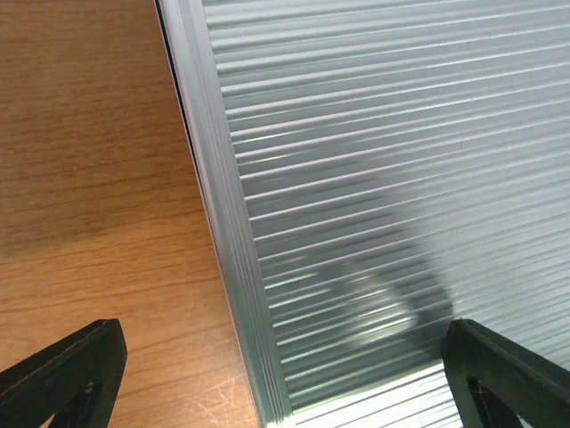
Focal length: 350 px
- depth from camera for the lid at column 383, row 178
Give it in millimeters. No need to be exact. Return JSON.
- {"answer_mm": 85}
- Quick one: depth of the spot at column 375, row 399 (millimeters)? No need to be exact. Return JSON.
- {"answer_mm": 91}
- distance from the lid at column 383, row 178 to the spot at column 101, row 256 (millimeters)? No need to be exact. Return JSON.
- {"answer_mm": 107}
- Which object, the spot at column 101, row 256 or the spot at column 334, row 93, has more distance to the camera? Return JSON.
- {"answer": "spot at column 101, row 256"}
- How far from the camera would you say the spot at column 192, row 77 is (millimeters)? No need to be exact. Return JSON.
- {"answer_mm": 73}
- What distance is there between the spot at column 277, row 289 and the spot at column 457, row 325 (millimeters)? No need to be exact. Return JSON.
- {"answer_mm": 48}
